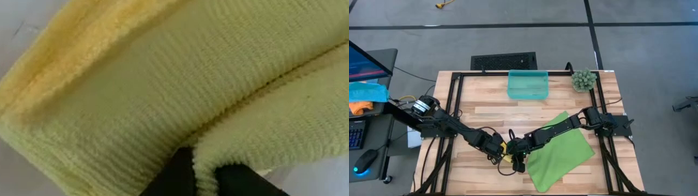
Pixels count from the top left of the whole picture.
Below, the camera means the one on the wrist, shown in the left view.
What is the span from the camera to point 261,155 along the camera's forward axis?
0.099m

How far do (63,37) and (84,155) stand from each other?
3.4 cm

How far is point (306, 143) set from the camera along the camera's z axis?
0.102 meters

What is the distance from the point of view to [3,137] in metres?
0.096

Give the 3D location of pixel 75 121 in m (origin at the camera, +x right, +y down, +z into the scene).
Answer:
(-0.028, 0.007, 0.097)

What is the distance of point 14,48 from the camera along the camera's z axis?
0.093 meters

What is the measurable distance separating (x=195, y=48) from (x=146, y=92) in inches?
0.73

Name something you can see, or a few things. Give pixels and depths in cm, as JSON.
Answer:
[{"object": "yellow towel", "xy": [220, 146], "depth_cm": 9.8}]

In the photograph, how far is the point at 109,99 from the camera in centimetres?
9.8

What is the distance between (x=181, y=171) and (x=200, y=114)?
23 millimetres

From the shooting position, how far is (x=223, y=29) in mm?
99

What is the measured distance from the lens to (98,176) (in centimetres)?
10.1

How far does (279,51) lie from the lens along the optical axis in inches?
4.08

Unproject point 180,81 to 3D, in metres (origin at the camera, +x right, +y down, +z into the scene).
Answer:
(0.002, -0.005, 0.100)

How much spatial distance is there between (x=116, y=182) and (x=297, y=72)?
0.065m
